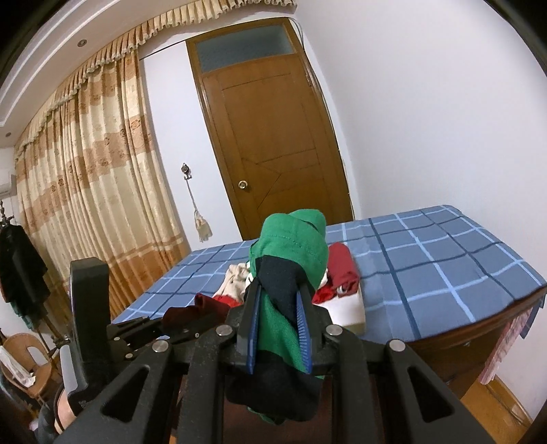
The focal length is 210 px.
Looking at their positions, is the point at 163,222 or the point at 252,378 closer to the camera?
the point at 252,378

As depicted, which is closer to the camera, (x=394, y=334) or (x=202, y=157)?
(x=394, y=334)

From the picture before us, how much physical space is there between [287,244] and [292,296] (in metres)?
0.03

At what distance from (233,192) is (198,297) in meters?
1.38

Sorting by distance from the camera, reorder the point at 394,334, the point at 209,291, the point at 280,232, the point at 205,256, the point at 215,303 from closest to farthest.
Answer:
the point at 280,232 < the point at 215,303 < the point at 394,334 < the point at 209,291 < the point at 205,256

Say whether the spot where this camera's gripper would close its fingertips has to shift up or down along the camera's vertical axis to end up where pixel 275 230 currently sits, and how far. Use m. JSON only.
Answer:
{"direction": "up", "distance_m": 0.040}

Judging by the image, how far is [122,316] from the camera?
20.96 inches

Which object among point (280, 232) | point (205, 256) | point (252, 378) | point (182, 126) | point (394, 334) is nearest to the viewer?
point (252, 378)

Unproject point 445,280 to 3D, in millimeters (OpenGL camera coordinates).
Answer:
(338, -90, -312)

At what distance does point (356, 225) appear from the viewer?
718 millimetres

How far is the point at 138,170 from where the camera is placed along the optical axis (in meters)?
1.24

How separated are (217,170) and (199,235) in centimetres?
52.4

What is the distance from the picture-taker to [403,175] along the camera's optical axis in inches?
34.58

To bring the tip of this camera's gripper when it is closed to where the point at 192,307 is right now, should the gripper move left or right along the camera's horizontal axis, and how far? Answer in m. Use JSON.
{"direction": "left", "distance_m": 0.090}

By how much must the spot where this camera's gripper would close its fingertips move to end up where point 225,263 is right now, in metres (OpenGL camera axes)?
(-0.181, -0.065, -0.603)

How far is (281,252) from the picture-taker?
12.1 cm

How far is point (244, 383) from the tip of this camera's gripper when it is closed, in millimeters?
62

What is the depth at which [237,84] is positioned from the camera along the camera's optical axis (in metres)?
1.27

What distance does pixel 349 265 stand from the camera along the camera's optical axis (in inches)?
15.14

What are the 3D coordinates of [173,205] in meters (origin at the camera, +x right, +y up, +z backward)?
(-0.787, 0.233, -1.477)

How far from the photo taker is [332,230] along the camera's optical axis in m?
0.74

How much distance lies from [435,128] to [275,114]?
1.15 metres

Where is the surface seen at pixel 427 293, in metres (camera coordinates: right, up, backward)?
(0.282, -0.108, -0.306)

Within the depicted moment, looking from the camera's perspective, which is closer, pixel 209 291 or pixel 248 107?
pixel 209 291

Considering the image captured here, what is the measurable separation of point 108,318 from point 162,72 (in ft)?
6.39

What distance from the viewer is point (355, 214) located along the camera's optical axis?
1.66 meters

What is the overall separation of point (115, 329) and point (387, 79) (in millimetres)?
1158
